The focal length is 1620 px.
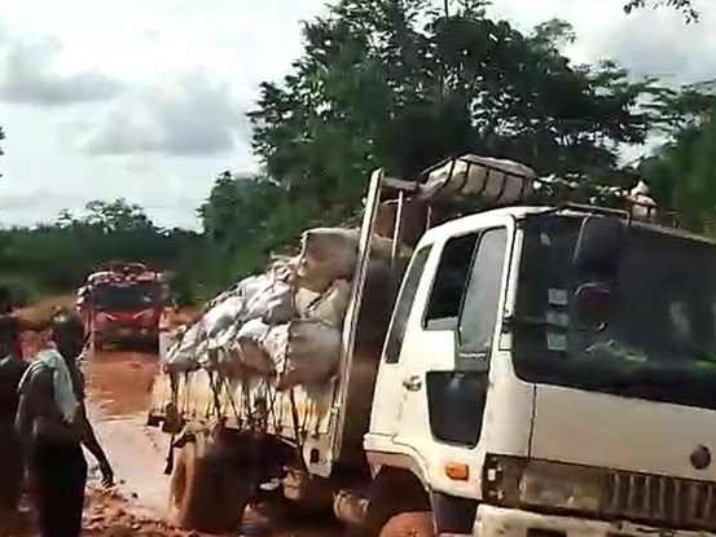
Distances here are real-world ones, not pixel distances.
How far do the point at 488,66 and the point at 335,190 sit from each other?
11.7 feet

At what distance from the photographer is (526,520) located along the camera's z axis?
20.1 ft

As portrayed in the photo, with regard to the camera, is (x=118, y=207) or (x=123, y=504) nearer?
(x=123, y=504)

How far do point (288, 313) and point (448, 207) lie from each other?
130 cm

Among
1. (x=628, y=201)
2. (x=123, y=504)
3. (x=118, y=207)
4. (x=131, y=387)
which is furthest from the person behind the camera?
(x=118, y=207)

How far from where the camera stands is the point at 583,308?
6.26 meters

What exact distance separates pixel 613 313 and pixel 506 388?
56 cm

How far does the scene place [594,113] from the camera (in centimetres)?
2743

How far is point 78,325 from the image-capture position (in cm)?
850

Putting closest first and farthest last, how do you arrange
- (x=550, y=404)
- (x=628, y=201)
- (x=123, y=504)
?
1. (x=550, y=404)
2. (x=628, y=201)
3. (x=123, y=504)

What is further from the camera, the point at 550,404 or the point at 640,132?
the point at 640,132

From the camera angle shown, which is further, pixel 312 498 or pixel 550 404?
pixel 312 498

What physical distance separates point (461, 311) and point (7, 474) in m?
3.69

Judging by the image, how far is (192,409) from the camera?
37.3ft

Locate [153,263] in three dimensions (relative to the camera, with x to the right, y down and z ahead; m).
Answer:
(-8.00, -0.20, 63.23)

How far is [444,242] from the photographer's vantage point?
23.9 feet

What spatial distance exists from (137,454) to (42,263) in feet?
139

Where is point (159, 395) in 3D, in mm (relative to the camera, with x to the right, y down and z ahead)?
(-1547, 991, 12628)

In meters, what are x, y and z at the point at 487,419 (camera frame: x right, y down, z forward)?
(0.50, 0.59, 6.28)

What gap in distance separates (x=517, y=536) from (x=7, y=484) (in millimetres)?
4268

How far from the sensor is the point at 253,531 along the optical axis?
1142cm

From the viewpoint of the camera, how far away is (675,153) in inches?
951

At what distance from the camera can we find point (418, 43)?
27935 mm
